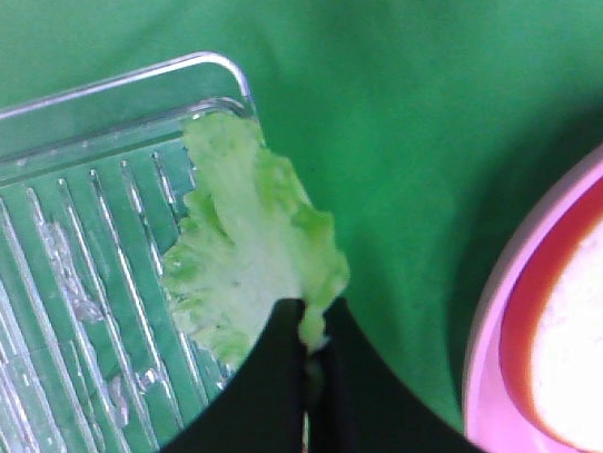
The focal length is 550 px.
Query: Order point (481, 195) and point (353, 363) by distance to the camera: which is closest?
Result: point (353, 363)
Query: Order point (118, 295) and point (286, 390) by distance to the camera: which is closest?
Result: point (286, 390)
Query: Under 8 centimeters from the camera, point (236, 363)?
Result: nope
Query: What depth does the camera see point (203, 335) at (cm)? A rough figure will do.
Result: roughly 19 centimeters
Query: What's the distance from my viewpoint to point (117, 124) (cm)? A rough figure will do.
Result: roughly 18 centimeters
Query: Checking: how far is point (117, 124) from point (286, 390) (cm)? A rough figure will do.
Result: roughly 13 centimeters
